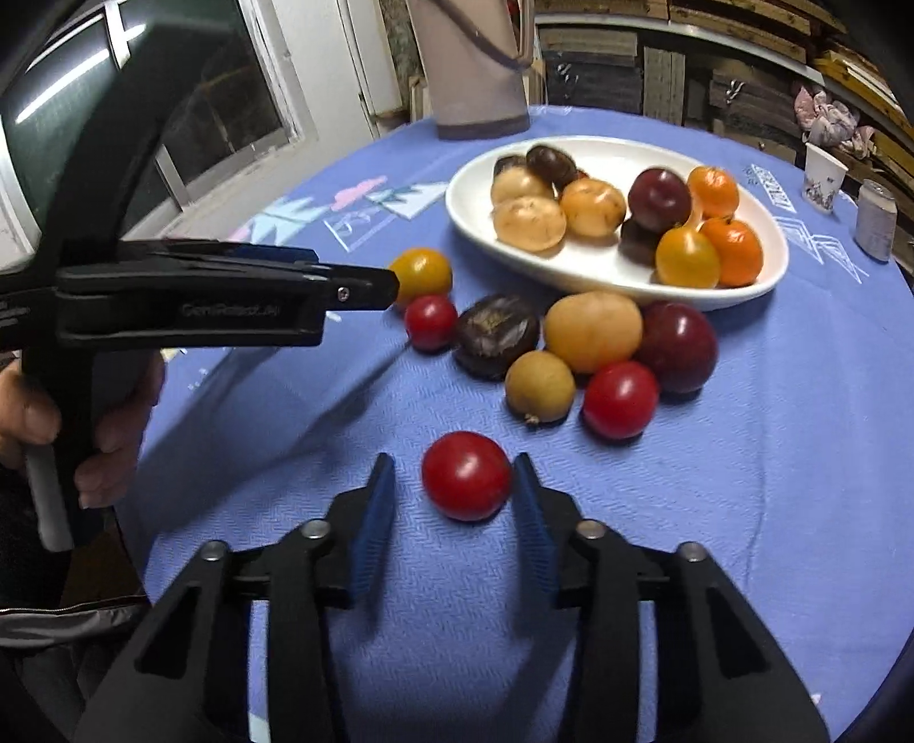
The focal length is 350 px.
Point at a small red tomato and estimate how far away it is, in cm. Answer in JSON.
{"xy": [464, 468], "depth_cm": 10.5}
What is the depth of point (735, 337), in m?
0.149
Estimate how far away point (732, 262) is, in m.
0.142
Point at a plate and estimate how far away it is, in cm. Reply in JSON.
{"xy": [563, 269], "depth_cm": 14.9}
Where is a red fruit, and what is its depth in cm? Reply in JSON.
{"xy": [677, 349], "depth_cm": 12.0}
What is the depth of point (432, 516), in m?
0.128
